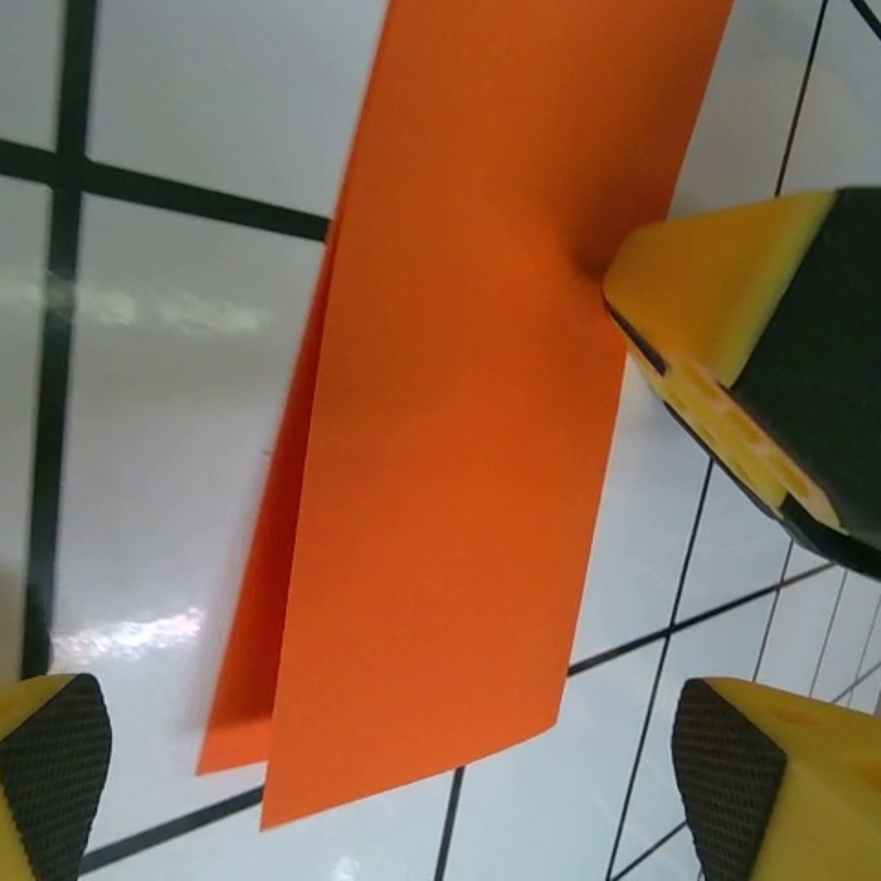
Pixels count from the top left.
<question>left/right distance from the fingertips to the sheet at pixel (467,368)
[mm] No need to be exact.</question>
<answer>15mm right.</answer>
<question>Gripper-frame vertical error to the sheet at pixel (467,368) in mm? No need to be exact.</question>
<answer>23mm up.</answer>
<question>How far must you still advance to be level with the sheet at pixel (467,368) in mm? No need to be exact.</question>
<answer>64mm.</answer>
